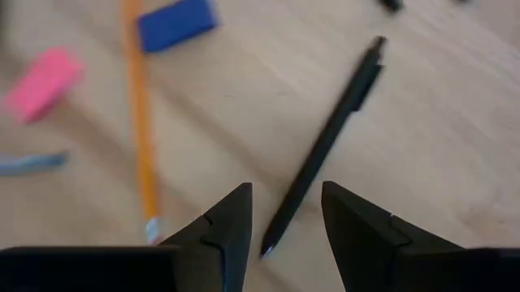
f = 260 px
(1) If I poke the pink eraser located at column 42, row 83 on its left side, will it slide toward the centre of the photo?
Solution: Yes
(2) To keep a tool well away from the blue eraser located at column 175, row 23, on which side of the pink eraser located at column 42, row 83 should it wait, left or right in the image?
Solution: Left
(3) With x increasing rightward, is the step dx from the blue eraser located at column 175, row 23 to the image centre positive?
Solution: Yes
